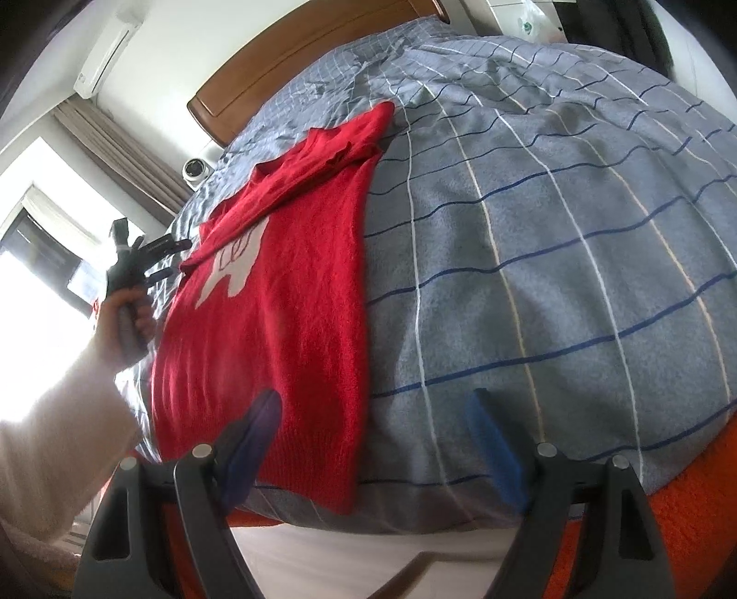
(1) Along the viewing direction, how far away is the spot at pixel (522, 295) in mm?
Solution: The depth is 122 millimeters.
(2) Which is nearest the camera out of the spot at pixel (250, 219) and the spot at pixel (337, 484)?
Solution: The spot at pixel (337, 484) is the nearer one.
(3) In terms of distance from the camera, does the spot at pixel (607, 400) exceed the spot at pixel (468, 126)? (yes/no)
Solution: no
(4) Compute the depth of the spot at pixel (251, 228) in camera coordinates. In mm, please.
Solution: The spot at pixel (251, 228) sits about 300 millimeters away.
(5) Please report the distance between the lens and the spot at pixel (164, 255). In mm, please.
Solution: 314 millimeters.
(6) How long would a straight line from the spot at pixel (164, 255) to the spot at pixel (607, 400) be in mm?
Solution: approx 468 millimeters
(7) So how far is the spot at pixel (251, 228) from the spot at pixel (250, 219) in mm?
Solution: Looks like 23 millimeters.
